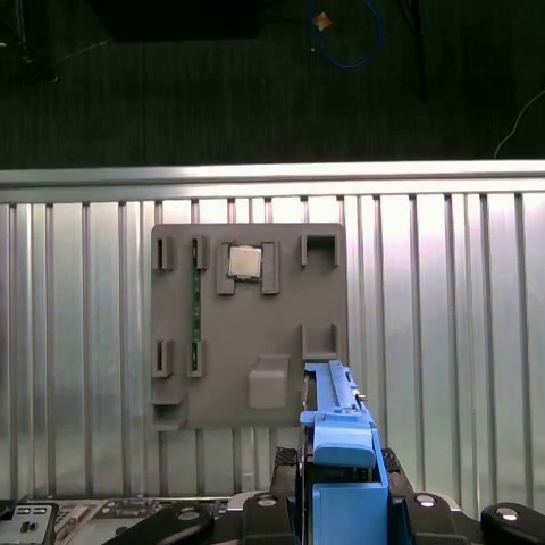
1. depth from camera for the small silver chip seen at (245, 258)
About 18.3 inches.
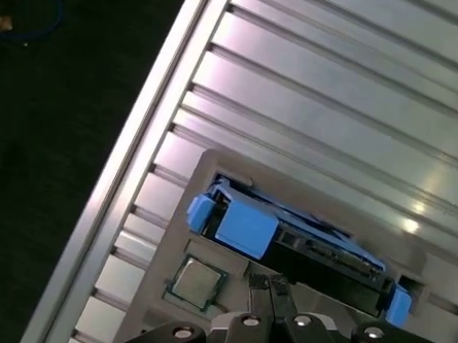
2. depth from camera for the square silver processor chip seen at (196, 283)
About 13.2 inches.
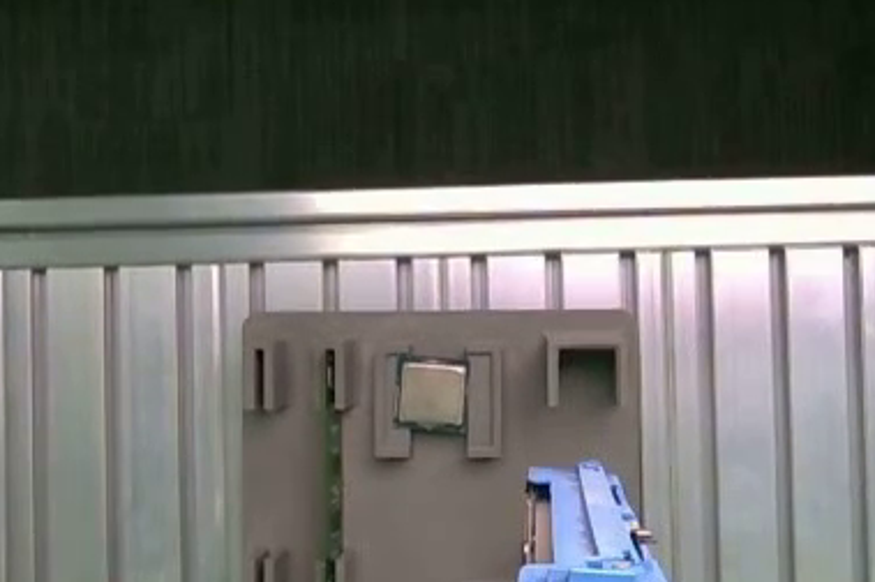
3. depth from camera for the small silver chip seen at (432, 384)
About 18.3 inches.
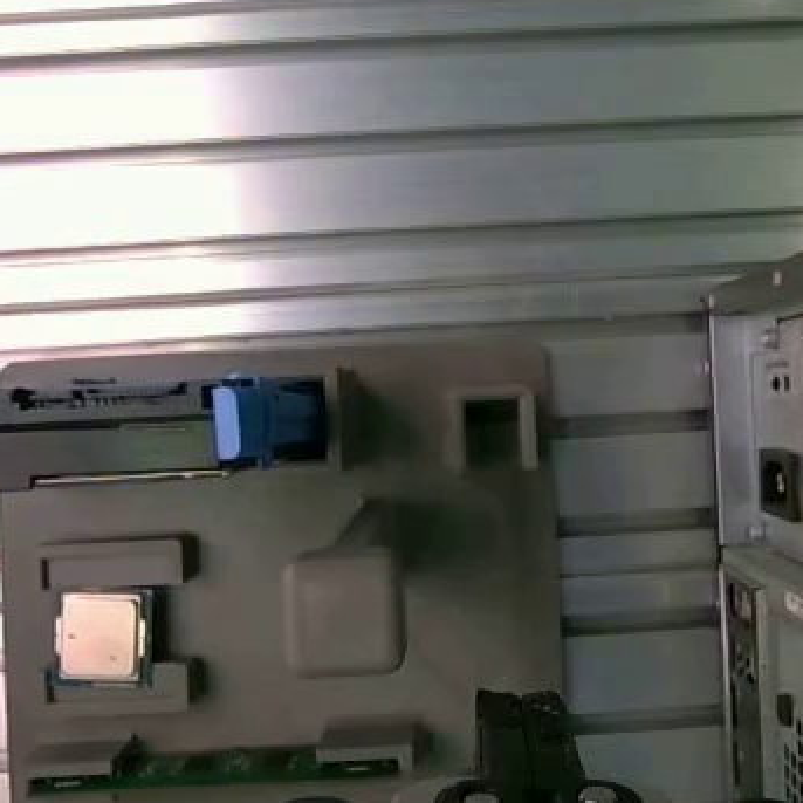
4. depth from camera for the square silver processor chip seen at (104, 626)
About 13.7 inches.
